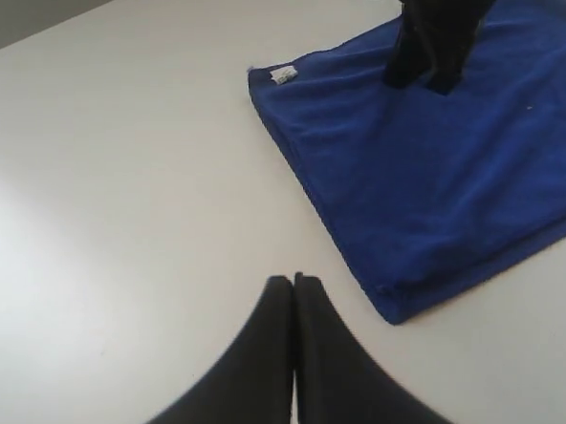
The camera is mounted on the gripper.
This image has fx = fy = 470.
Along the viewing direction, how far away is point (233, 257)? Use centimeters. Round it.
39 centimetres.

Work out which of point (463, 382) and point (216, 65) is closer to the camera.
Point (463, 382).

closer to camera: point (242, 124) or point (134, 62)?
Point (242, 124).

